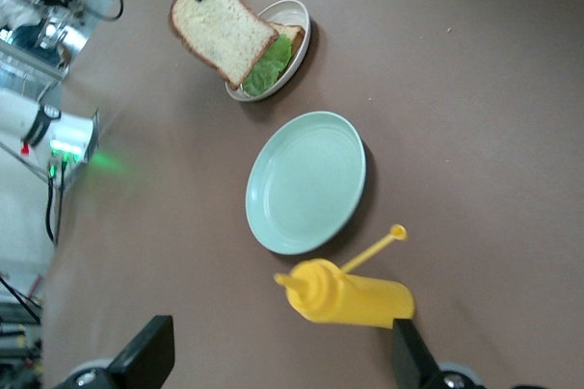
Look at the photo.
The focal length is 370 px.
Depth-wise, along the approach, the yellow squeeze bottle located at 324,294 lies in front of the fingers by 10.8 cm.
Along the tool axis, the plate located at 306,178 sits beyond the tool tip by 35.4 cm.
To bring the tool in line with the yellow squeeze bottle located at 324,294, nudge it right.
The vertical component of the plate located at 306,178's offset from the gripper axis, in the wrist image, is 3.5 cm up.
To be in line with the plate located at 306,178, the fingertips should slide 0.9 cm to the right.
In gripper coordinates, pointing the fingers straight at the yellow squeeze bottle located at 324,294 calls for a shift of 2.2 cm to the right and 3.0 cm down.
